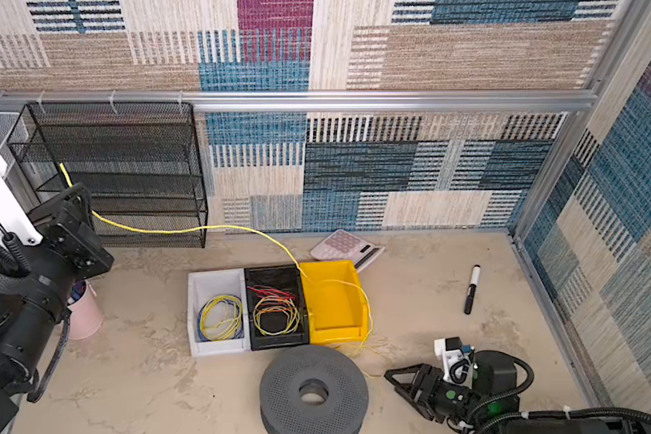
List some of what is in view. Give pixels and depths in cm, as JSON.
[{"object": "red cable in black bin", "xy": [275, 294], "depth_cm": 100.8}, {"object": "blue cable in white bin", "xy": [220, 319], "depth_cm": 101.0}, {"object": "black plastic bin", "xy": [275, 296], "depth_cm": 101.1}, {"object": "yellow cable in black bin", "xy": [293, 315], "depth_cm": 103.3}, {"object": "yellow cable in white bin", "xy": [221, 319], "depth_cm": 101.0}, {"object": "yellow plastic bin", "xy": [330, 315], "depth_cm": 106.7}]
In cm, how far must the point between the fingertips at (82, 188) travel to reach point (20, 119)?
55.7
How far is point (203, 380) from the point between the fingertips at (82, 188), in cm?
57.0
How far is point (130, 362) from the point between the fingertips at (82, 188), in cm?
58.3
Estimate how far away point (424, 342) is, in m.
1.031
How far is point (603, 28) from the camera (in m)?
0.900
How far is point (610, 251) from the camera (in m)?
0.958
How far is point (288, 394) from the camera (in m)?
0.884
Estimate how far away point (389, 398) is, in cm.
94.1
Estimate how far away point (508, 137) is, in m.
1.082
